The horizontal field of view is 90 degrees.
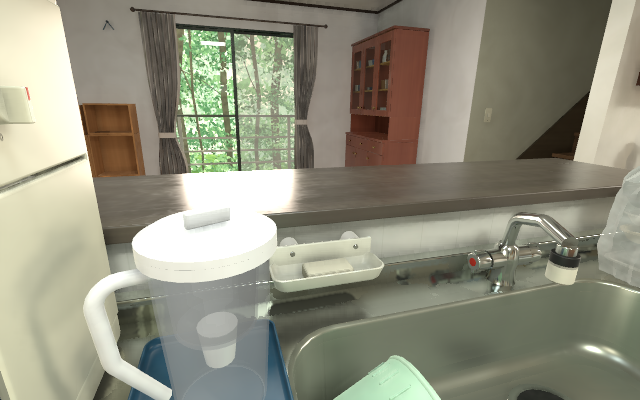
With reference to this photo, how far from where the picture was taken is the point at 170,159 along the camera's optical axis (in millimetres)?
3875

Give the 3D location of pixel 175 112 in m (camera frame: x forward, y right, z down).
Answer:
(3.721, -1.682, -1.018)

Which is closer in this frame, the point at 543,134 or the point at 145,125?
the point at 543,134

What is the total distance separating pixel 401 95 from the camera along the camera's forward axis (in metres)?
3.31

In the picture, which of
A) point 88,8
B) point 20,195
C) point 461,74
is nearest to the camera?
point 20,195

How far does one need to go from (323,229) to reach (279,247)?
0.11 meters

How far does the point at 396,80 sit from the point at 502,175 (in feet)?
8.61

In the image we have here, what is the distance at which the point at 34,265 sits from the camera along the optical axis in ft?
0.98

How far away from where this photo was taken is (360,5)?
12.915 feet

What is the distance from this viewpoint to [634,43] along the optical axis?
71.36 inches

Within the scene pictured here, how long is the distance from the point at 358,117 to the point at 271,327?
4089mm

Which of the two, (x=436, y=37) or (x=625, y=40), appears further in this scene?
(x=436, y=37)

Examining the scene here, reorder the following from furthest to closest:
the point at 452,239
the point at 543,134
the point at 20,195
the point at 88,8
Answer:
the point at 88,8
the point at 543,134
the point at 452,239
the point at 20,195

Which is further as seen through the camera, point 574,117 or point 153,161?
point 153,161

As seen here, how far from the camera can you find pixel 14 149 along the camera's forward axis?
11.15 inches

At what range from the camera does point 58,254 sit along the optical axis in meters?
0.34

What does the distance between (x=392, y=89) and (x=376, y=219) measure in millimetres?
2895

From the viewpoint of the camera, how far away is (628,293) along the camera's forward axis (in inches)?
27.71

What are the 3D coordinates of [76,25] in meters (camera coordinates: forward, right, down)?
(3.328, -2.535, -1.817)

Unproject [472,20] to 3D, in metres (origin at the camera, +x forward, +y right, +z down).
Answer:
(2.674, 1.276, -1.502)

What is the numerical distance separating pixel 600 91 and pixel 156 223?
2.53 meters

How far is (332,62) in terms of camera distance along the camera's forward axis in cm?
418.8

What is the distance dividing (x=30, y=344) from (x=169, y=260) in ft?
0.48
